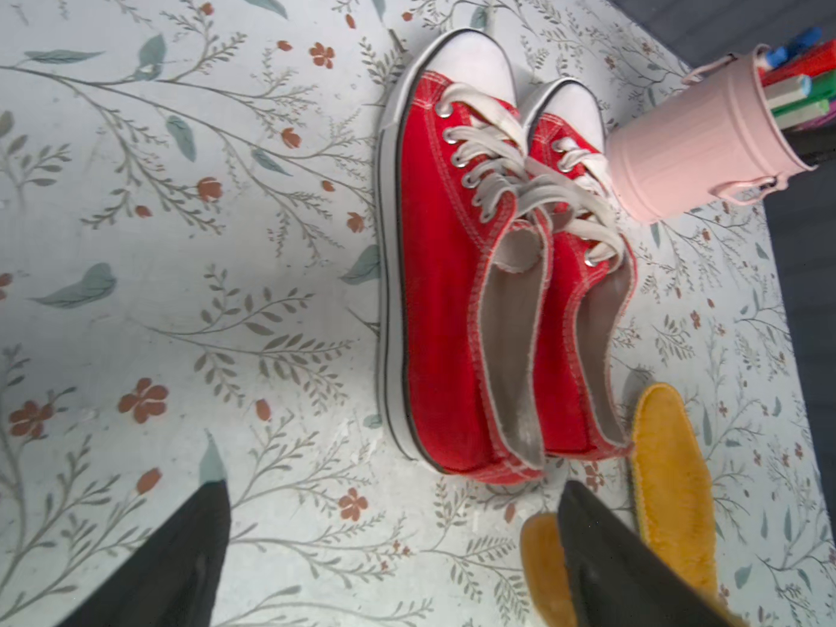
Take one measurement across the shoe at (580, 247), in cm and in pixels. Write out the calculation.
True size ≈ 23.5 cm
Opposite edges: (573, 79), (591, 459)
Apparent size = √((591 - 573)² + (459 - 79)²) = 380 px
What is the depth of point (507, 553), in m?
0.231
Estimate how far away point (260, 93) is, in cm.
22.2
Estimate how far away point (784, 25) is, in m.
0.505
